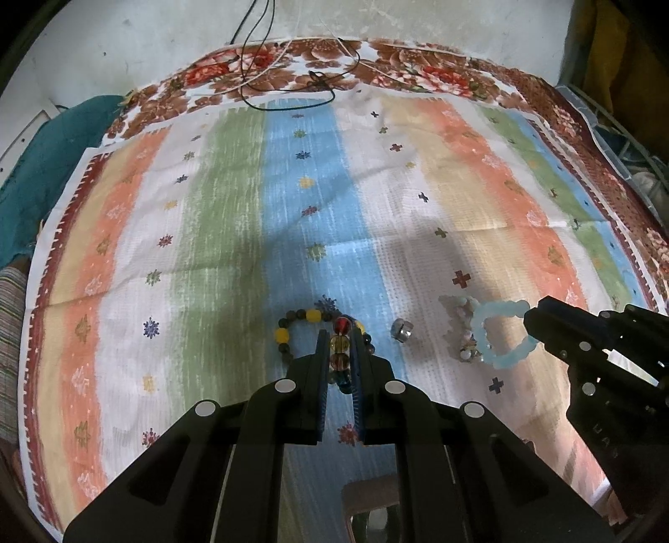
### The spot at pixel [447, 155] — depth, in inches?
I'd say 14 inches.

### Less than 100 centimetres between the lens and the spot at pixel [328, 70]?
Yes.

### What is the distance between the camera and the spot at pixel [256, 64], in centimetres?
I'd say 50 centimetres.

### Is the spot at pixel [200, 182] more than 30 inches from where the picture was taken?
No.

